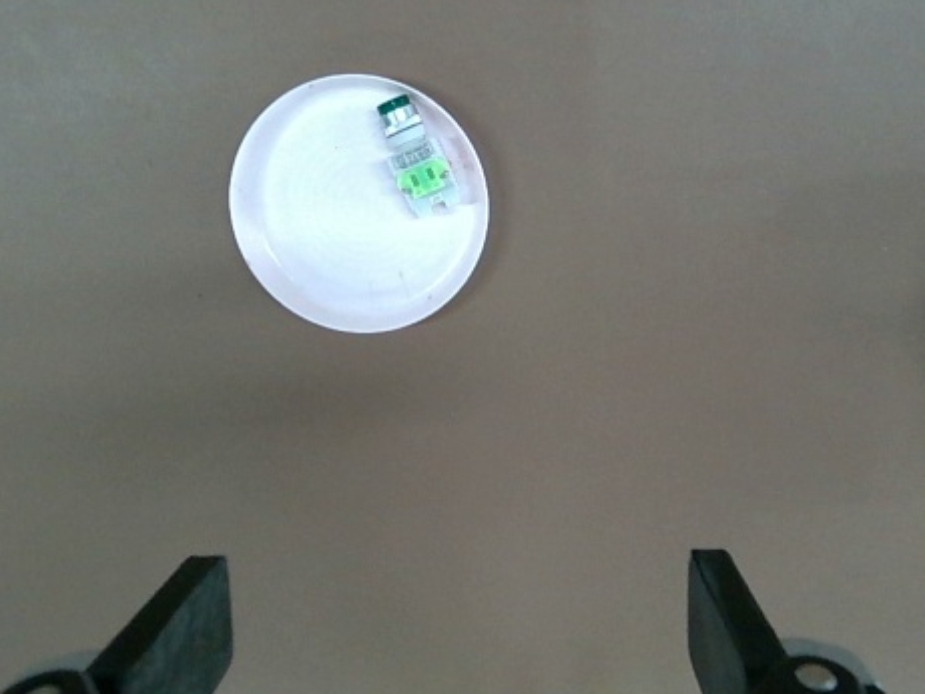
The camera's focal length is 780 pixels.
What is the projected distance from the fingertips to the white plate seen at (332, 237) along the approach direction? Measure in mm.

Approximately 413 mm.

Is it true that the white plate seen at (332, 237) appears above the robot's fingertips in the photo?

Yes.

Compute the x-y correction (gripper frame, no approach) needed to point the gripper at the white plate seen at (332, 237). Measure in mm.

Left by 124 mm and up by 54 mm.

